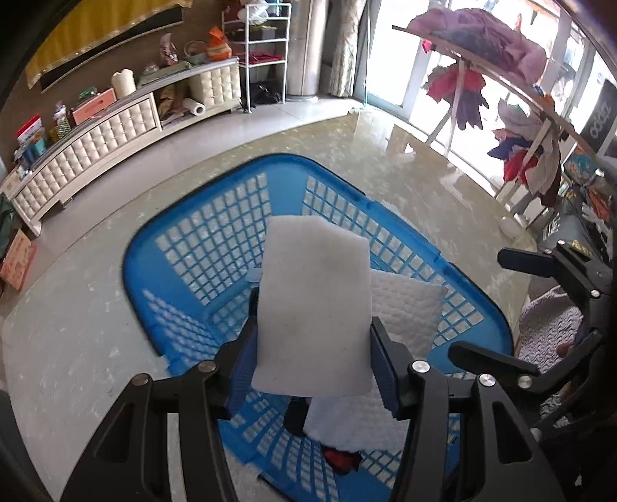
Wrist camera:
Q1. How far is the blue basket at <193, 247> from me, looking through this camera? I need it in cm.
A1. 19.2cm

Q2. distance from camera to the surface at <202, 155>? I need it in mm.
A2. 1171mm

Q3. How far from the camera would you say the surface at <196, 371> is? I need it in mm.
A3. 69mm

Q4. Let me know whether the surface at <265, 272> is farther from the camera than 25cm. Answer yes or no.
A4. No

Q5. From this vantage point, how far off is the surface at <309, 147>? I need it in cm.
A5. 48.3cm

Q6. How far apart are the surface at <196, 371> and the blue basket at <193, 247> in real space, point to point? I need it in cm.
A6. 14.7cm

